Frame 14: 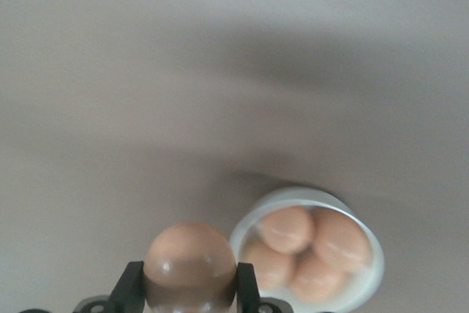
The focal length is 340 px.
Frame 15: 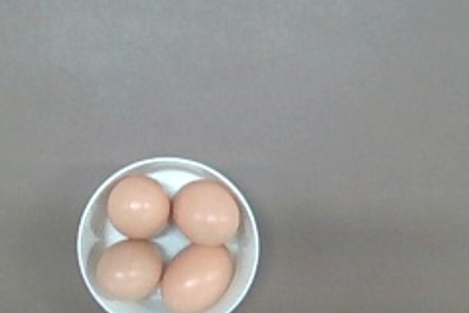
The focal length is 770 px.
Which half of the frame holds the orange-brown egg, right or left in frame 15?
Left.
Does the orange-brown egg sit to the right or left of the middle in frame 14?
Right.
